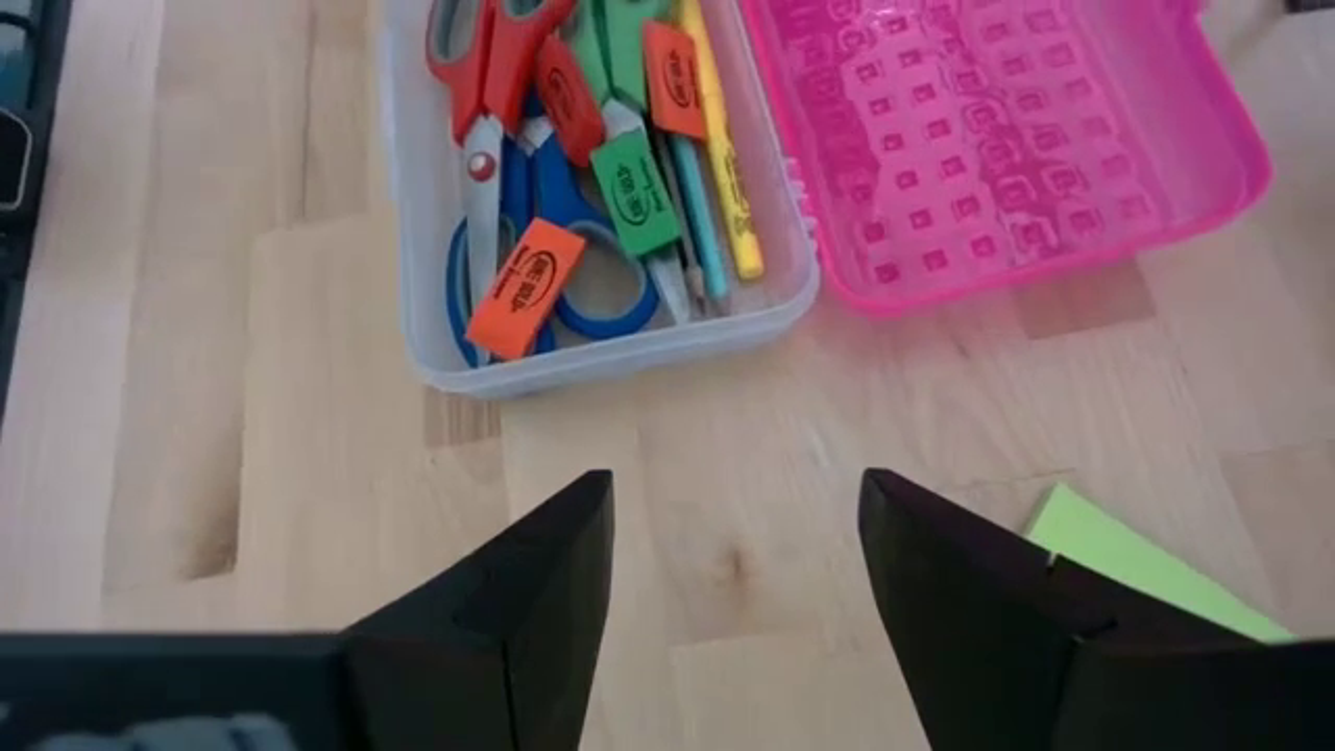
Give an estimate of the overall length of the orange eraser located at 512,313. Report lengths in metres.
0.049
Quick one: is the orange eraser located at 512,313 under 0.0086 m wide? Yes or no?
no
